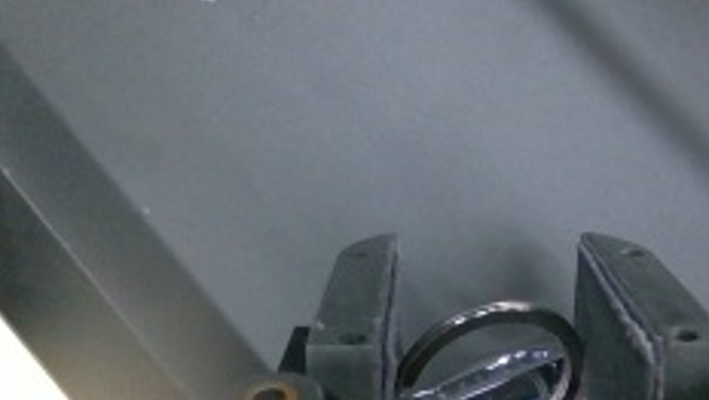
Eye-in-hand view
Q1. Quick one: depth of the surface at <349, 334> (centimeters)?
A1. 7.6 cm

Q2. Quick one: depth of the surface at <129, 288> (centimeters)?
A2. 14.1 cm

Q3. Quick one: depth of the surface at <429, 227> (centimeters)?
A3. 13.3 cm

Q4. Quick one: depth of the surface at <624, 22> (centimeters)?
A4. 12.9 cm

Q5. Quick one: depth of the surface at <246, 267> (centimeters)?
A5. 13.8 cm

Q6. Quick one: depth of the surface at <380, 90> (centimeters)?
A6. 13.6 cm

